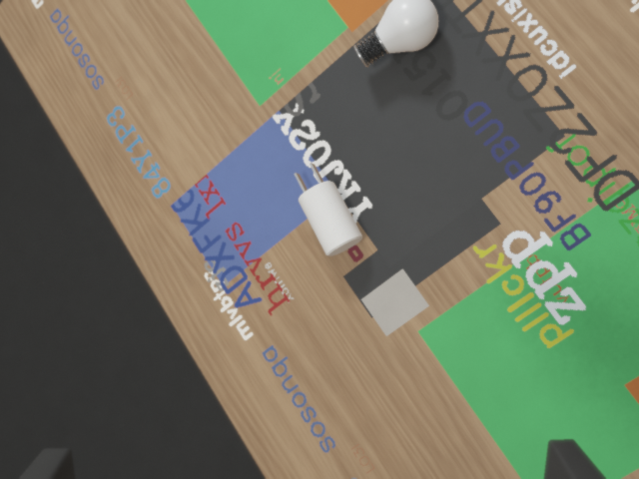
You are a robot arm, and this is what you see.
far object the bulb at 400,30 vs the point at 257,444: the point at 257,444
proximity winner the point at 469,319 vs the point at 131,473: the point at 469,319
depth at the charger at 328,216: 39 cm
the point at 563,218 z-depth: 36 cm
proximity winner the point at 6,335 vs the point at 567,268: the point at 567,268
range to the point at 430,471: 39 cm
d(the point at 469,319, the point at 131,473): 131 cm
